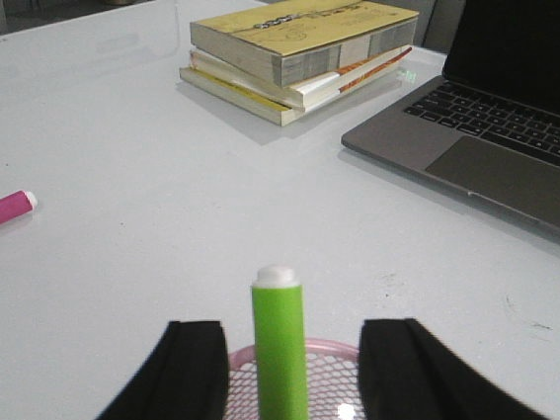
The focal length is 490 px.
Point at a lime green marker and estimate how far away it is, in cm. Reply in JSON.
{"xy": [277, 291], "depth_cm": 10.6}
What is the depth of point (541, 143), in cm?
45.3
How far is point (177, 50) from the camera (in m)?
0.622
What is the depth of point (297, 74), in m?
0.459
